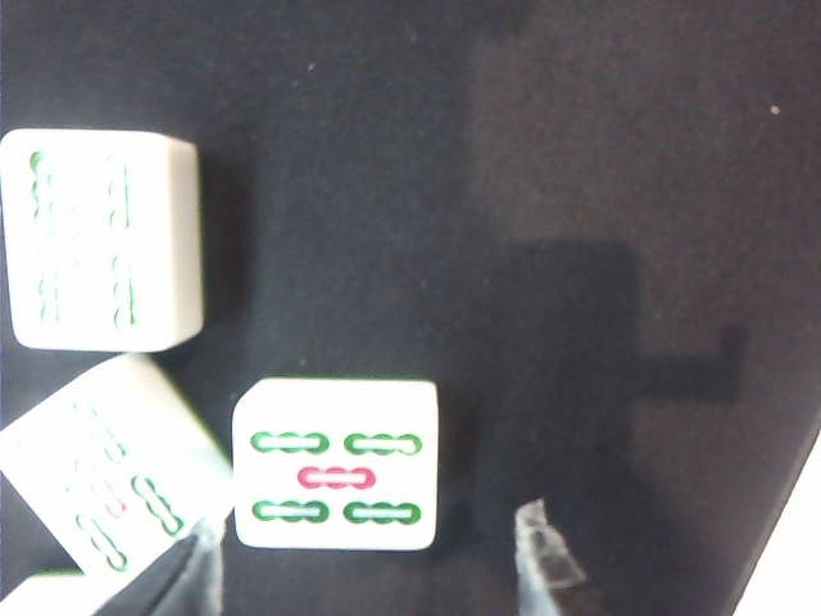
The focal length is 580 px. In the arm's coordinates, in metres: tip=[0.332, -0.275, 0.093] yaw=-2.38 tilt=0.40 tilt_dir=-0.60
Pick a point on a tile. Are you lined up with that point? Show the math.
Tile: pixel (338, 462)
Spot straight below the gripper: (395, 457)
Offset right in the picture ≈ -0.013 m
Offset up in the picture ≈ -0.001 m
Picture right, in the arm's axes = (cos(yaw), sin(yaw)) = (cos(-2.38), sin(-2.38)) = (-0.724, -0.690)
Picture up, in the arm's axes = (-sin(yaw), cos(yaw)) = (0.690, -0.724)
Move = offset right × picture right + offset up × picture up = -0.013 × (-0.724, -0.690) + (-0.001) × (0.690, -0.724) = (0.009, 0.010) m
Goal = tip + move = (0.332, -0.275) + (0.009, 0.010) = (0.341, -0.265) m
Distance to move = √(0.009² + 0.010²) = 0.013 m
Lined up (within 0.02 m)? 0.013 < 0.02, so yes
